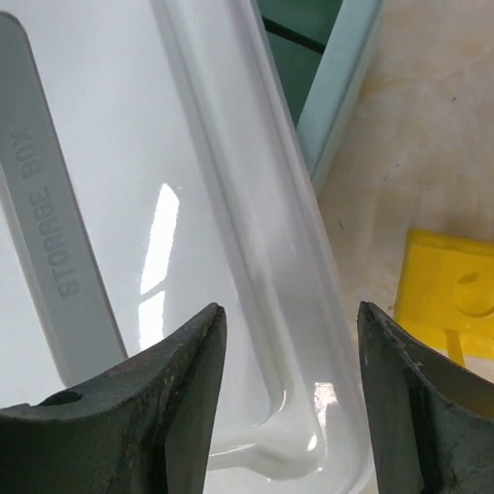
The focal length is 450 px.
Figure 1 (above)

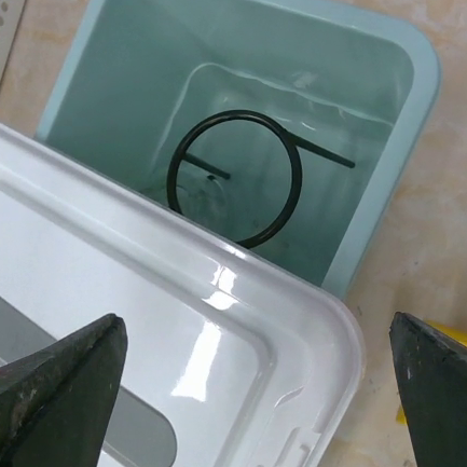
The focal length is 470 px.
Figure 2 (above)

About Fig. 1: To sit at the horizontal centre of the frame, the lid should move right.
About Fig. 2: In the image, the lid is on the left.
